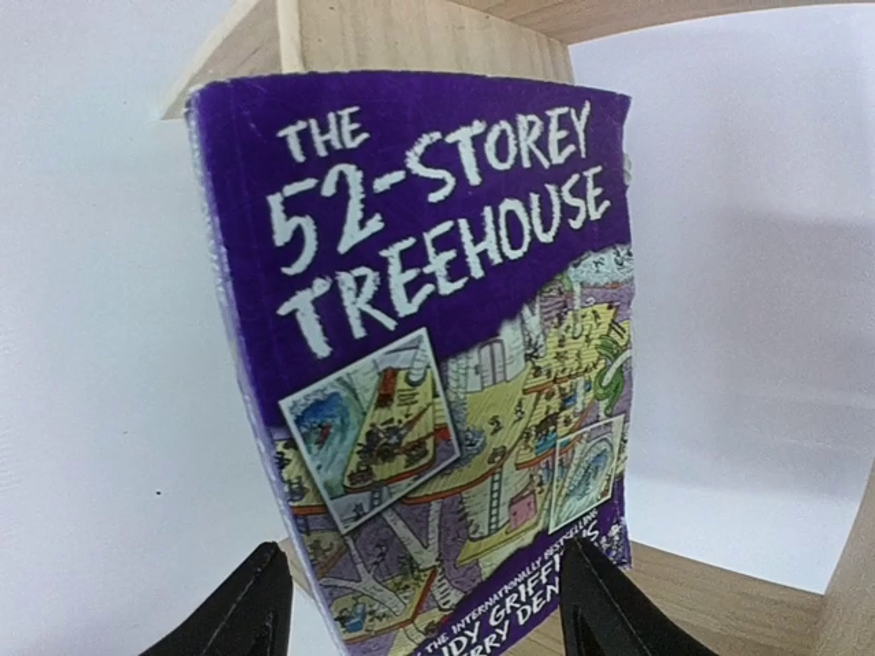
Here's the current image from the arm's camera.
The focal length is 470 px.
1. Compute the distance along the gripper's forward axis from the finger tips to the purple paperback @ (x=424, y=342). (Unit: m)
0.040
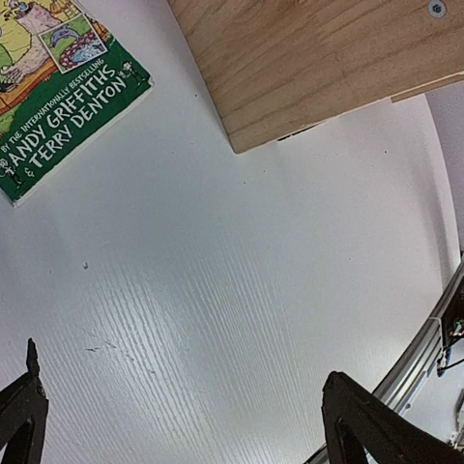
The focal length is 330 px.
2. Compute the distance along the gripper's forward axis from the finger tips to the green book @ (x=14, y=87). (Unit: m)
0.147
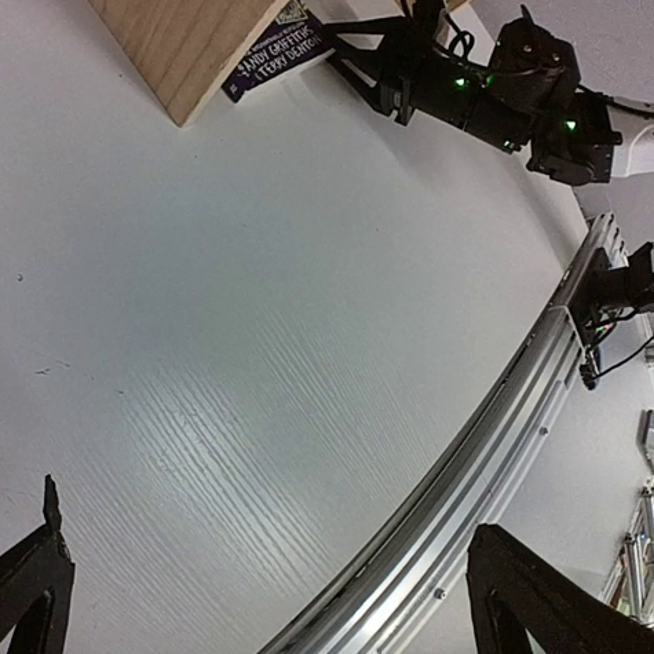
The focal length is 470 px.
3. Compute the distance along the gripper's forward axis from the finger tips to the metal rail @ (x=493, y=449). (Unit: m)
0.289
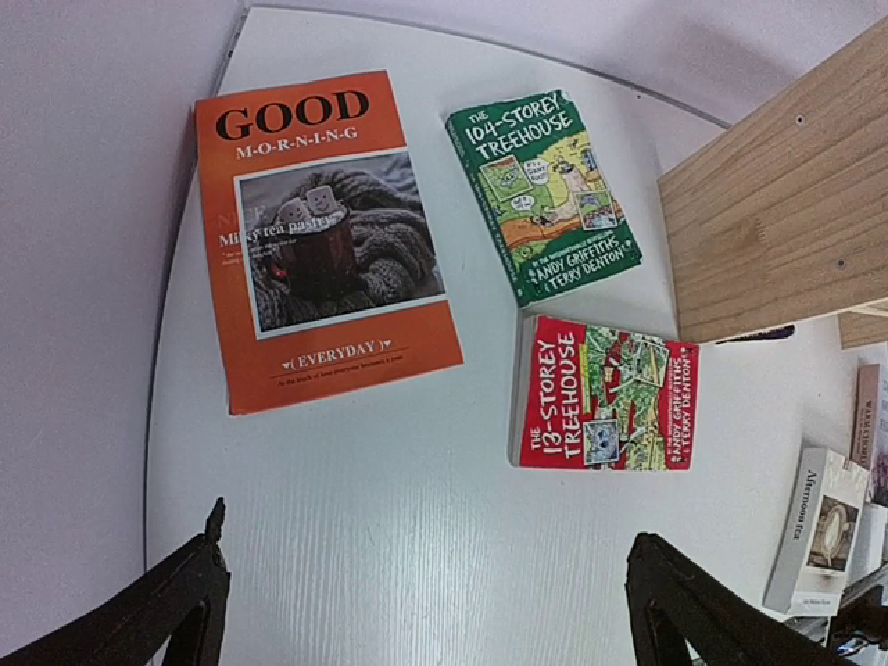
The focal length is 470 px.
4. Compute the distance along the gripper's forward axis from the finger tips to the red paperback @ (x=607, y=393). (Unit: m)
0.281
